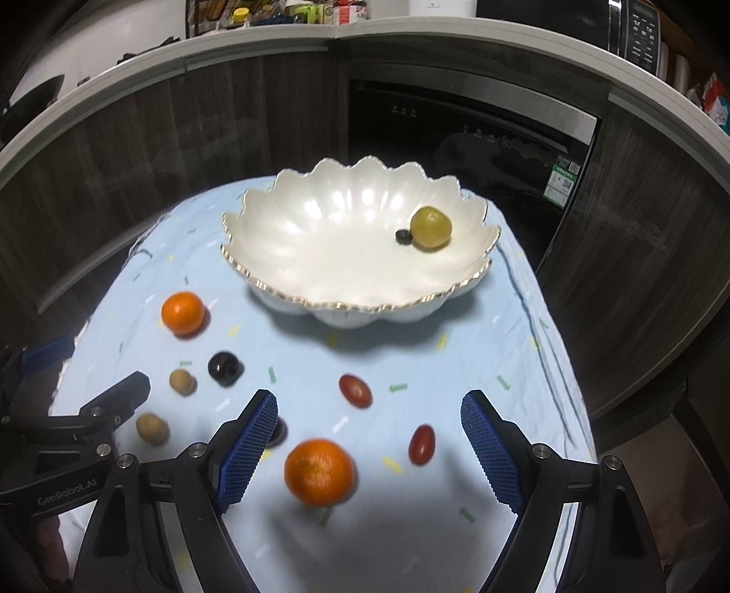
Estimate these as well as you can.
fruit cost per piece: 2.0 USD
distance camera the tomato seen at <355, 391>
Relative to the camera, the tomato seen at <355, 391> sits at a depth of 20.1 cm.

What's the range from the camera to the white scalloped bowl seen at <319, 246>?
The z-distance from the camera to the white scalloped bowl seen at <319, 246> is 32.3 cm.

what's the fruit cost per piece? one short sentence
The fruit costs 2.0 USD per piece.

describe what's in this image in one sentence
A robot gripper hovers over a table with a light blue cloth, where small orange, red, dark and greenish-brown fruits are scattered in front of a white dish holding a green fruit and a small dark one.

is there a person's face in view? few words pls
No, no face visible.

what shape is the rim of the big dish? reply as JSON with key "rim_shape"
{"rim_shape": "scalloped"}

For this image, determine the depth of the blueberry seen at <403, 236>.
The distance from the camera to the blueberry seen at <403, 236> is 31.6 cm.

